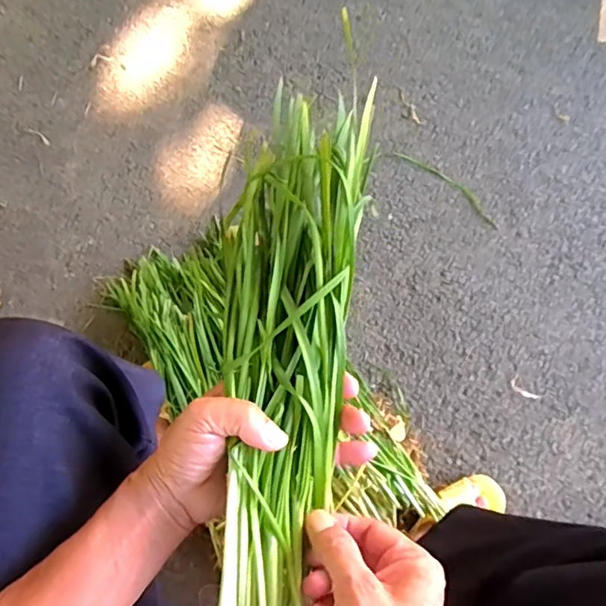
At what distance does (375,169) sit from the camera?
94.0 cm

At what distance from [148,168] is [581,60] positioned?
30.77 inches

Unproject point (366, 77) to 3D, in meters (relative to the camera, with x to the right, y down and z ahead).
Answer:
(0.107, -0.391, 1.004)

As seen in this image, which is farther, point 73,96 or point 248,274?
point 73,96

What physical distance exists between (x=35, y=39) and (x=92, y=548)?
39.09 inches

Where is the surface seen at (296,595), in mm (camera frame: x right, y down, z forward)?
(-4, 175, 312)

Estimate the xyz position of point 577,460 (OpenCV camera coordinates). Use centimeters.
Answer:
(38.4, 22.6, 78.7)

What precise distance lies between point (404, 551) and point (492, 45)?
98.9 cm

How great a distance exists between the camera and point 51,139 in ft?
3.015

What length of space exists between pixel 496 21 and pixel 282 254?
916 mm

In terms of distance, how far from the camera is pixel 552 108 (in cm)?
99.8

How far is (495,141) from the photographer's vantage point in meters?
0.974

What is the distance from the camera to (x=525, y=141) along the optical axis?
3.204ft

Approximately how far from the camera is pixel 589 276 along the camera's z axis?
0.895 m

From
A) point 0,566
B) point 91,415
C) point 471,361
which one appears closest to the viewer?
point 0,566

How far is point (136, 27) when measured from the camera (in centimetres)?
101.0

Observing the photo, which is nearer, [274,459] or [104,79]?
[274,459]

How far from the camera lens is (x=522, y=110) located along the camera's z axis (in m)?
0.996

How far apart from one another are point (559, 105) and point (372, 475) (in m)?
0.723

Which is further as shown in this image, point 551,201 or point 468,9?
point 468,9

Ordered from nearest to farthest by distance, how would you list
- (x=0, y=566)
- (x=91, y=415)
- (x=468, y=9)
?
1. (x=0, y=566)
2. (x=91, y=415)
3. (x=468, y=9)

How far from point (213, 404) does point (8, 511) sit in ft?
0.490

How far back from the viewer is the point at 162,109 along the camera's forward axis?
37.79 inches
